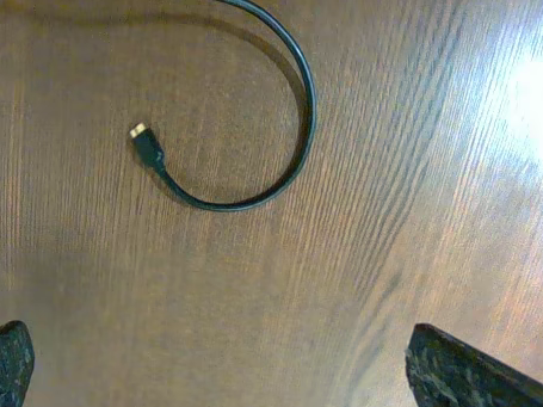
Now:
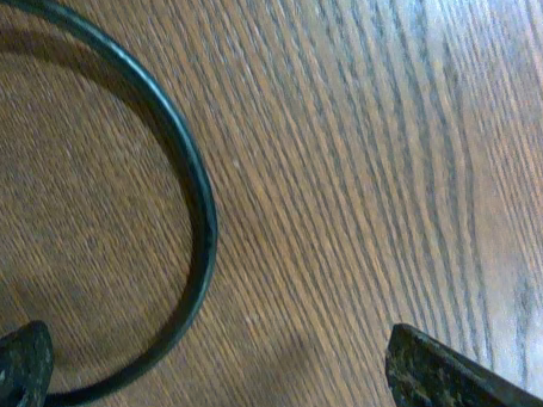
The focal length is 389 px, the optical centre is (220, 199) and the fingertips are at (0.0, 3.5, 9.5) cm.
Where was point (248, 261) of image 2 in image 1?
[299, 195]
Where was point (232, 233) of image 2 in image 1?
[302, 179]
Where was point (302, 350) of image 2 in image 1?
[296, 243]
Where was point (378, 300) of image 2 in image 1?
[339, 244]
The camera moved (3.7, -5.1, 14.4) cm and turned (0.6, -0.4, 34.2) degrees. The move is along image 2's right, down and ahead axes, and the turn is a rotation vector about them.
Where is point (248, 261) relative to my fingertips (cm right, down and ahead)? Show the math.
Match in image 1: (299, 195)
Lens distortion: small
Without the rotation = (299, 195) rotated by (-0.6, 0.4, -34.2) degrees = (287, 154)
Shift in y = 154 - 261 = -107 px
Pixels from centre = 154 - 199 = -45 px
Depth = (focal length * move down - pixels from centre * move ahead) / shift = (389 * (-5.1) - (-45) * 14.4) / (-107) = (-1983.9 - (-648)) / (-107) = -1335.9 / (-107) = 12.5 cm
Right of the camera = (x - centre x) * depth / focal length = (248 - 220) * 12.5 / 389 = 0.9 cm
Down from the camera = (y - centre y) * depth / focal length = (261 - 199) * 12.5 / 389 = 2.0 cm
Offset = (right, down, depth) - fingertips = (0.9, 2.0, 12.5) - (0.0, 3.5, 9.5) = (0.9, -1.5, 3.0) cm
Is that point where the fingertips would close? no
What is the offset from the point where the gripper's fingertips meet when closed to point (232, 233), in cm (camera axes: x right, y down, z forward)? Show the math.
Match in image 1: (302, 179)
Lens distortion: small
Without the rotation = (302, 179) rotated by (-0.6, 0.4, -34.2) degrees = (280, 139)
Shift in y = 139 - 233 = -94 px
Pixels from centre = 139 - 199 = -60 px
Depth = (focal length * move down - pixels from centre * move ahead) / shift = (389 * (-5.1) - (-60) * 14.4) / (-94) = (-1983.9 - (-864)) / (-94) = -1119.9 / (-94) = 11.9 cm
Right of the camera = (x - centre x) * depth / focal length = (232 - 220) * 11.9 / 389 = 0.4 cm
Down from the camera = (y - centre y) * depth / focal length = (233 - 199) * 11.9 / 389 = 1.0 cm
Offset = (right, down, depth) - fingertips = (0.4, 1.0, 11.9) - (0.0, 3.5, 9.5) = (0.4, -2.5, 2.4) cm
Is that point where the fingertips would close? no
